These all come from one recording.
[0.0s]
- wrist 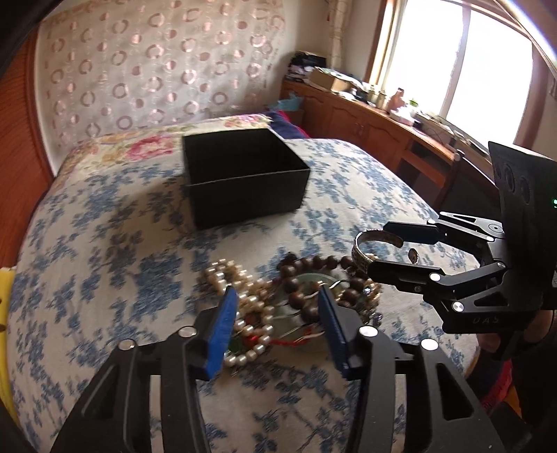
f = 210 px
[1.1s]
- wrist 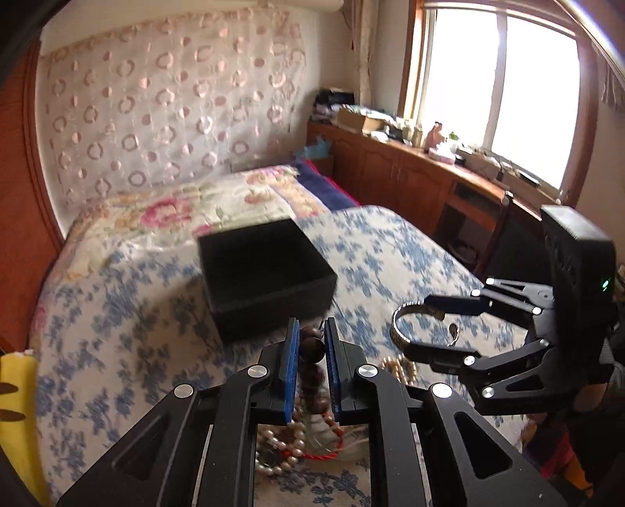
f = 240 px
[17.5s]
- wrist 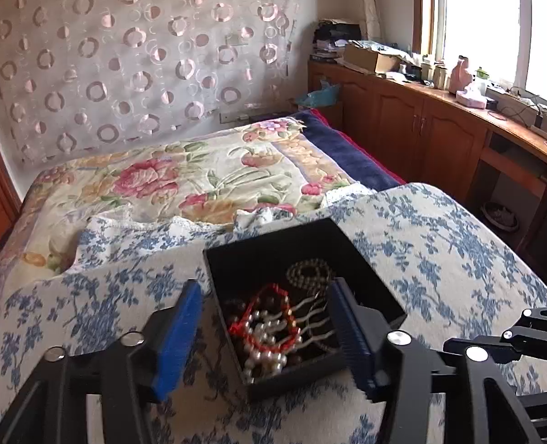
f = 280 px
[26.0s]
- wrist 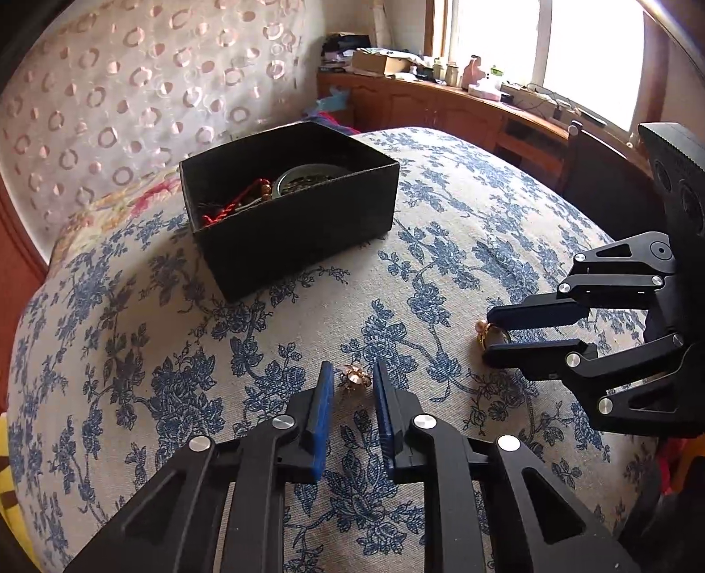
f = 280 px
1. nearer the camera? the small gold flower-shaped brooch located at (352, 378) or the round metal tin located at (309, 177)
The small gold flower-shaped brooch is the nearer one.
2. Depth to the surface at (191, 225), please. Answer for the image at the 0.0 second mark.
Its depth is about 21.7cm.
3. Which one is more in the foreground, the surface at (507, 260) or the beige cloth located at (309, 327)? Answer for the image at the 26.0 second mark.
It's the beige cloth located at (309, 327).
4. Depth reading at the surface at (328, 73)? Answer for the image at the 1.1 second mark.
The camera is 175.0cm from the surface at (328, 73).
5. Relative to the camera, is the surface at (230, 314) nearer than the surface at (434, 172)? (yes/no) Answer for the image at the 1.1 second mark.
yes
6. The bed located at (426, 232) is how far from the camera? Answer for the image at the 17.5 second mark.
Close to 33.4cm.
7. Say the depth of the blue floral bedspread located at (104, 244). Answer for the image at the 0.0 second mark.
Maybe 17.9cm.
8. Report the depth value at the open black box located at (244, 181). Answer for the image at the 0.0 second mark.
19.2cm or so.
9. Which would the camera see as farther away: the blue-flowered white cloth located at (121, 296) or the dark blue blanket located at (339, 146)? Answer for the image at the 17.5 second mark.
The dark blue blanket is deeper.
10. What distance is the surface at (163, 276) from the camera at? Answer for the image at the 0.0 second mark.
Close to 17.1cm.
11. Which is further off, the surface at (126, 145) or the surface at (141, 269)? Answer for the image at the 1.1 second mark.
That would be the surface at (126, 145).
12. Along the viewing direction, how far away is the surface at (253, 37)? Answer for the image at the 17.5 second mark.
Somewhere near 168.6cm.
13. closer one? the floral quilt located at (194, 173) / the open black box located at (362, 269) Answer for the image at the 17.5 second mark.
The open black box.
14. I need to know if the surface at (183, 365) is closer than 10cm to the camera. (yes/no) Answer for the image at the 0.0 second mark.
yes
